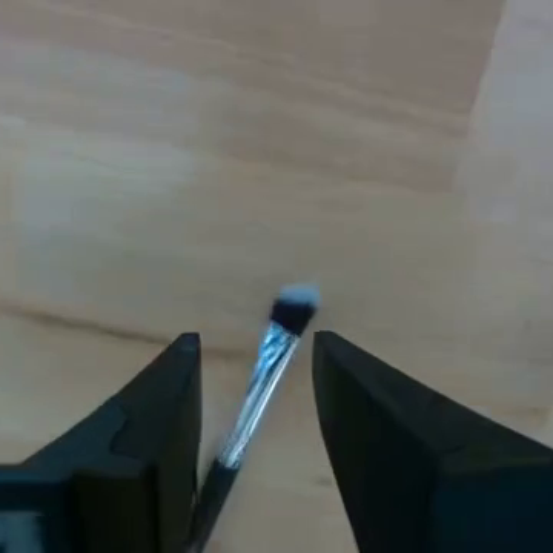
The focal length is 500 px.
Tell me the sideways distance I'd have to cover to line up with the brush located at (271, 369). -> 0.4 centimetres to the right
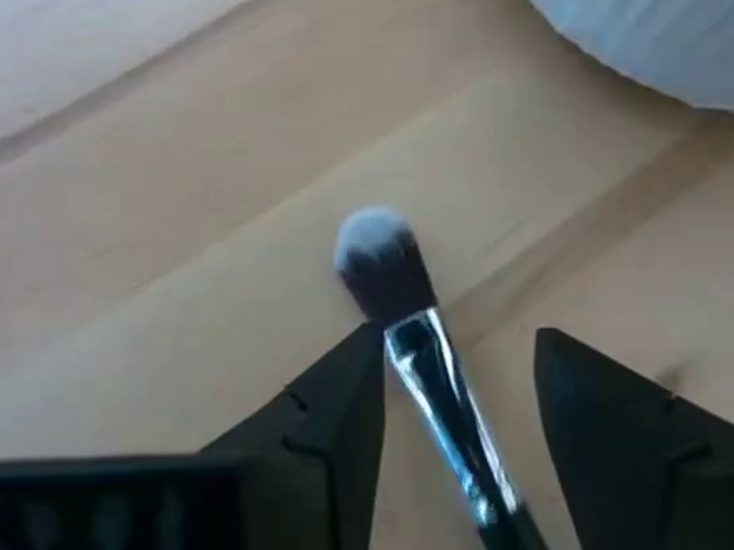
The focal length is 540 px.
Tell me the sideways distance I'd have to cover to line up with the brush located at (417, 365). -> 1.0 centimetres to the left
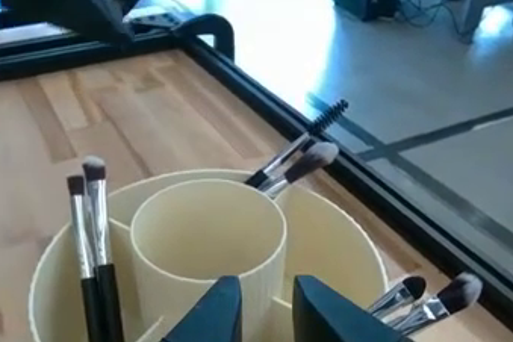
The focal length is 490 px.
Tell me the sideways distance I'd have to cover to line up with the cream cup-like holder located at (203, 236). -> 2.2 centimetres to the left
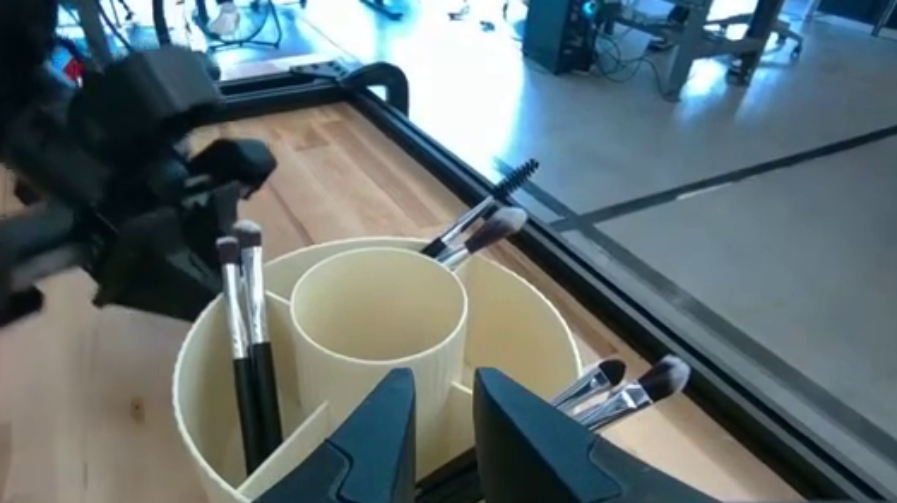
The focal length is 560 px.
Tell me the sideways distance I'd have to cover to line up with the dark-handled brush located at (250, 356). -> 7.2 centimetres to the left
